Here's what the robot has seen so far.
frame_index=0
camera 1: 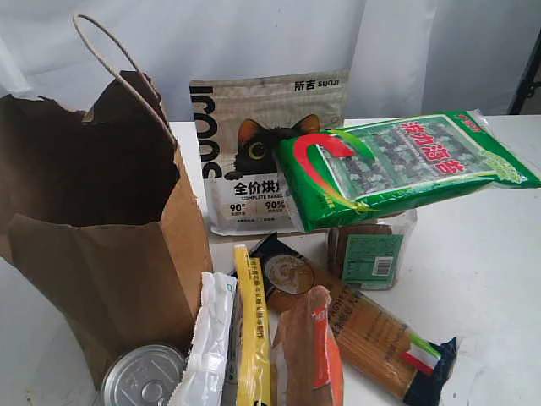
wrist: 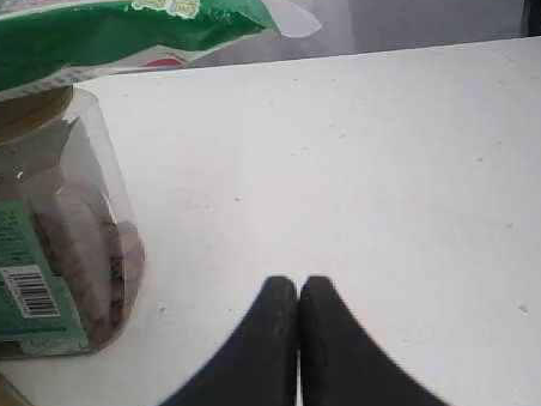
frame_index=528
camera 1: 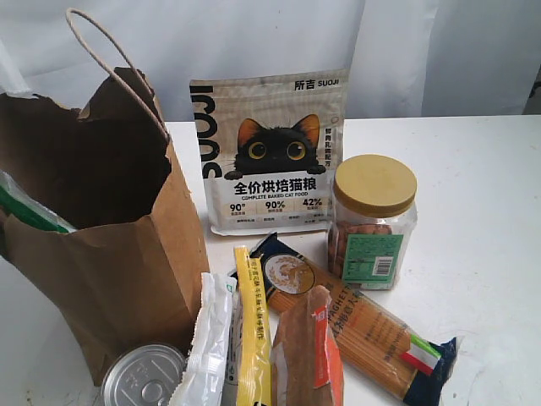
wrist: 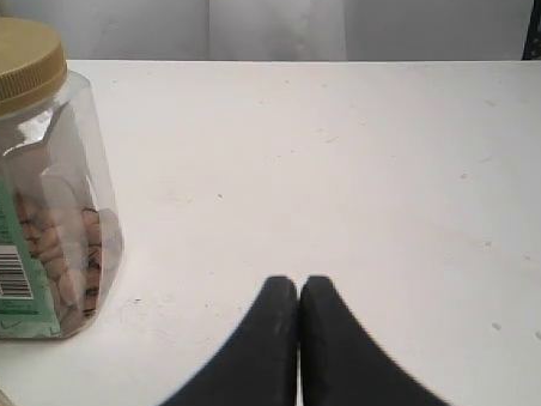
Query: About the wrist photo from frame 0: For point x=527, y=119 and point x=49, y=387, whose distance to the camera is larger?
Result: Point x=527, y=119.
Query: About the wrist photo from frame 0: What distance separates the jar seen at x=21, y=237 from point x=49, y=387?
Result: 3.8 inches.
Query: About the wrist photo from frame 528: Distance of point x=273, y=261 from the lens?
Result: 15.8 inches.
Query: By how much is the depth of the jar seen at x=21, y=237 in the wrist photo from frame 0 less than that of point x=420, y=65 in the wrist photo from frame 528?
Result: 14.6 inches.
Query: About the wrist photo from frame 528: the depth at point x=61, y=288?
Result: 13.1 inches.
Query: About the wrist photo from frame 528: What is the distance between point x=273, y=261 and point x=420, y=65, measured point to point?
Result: 14.7 inches.
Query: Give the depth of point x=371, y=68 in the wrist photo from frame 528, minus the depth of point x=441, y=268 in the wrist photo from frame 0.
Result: 11.3 inches.
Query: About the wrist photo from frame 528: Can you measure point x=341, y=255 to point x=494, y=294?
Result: 4.0 inches.
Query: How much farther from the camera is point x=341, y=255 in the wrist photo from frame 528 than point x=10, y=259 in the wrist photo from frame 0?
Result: 3.9 inches.
